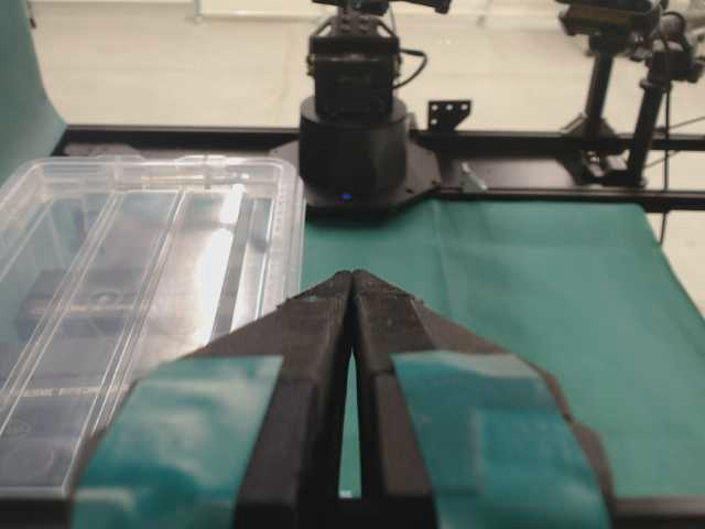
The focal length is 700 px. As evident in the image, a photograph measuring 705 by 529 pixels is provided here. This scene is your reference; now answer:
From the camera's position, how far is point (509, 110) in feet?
9.369

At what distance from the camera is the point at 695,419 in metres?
0.526

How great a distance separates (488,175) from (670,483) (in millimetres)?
479

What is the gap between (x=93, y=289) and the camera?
447mm

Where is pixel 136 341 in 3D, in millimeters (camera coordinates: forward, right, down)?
(407, -119, 47)

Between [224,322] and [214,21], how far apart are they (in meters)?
3.980

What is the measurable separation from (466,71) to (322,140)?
272.0cm

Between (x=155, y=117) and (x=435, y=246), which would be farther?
(x=155, y=117)

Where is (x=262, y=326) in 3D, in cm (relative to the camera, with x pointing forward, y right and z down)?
(10.7, -1.2, 1.0)

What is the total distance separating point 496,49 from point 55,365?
3.572 m

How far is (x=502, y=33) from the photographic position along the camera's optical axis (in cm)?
387.2

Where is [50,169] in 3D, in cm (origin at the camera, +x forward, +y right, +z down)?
(44.3, -18.4, -5.7)

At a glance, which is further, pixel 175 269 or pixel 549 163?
pixel 549 163

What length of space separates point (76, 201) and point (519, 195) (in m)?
0.536

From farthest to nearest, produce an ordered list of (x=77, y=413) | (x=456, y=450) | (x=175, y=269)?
(x=175, y=269), (x=77, y=413), (x=456, y=450)

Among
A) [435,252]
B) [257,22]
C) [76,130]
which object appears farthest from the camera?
[257,22]

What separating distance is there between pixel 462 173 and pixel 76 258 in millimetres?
527

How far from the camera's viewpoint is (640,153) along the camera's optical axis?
866 millimetres

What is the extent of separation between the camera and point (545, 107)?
2903 millimetres

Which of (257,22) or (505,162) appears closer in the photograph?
(505,162)

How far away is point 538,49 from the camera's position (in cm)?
364.5

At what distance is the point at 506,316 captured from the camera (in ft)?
2.082

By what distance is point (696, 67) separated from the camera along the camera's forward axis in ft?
2.405
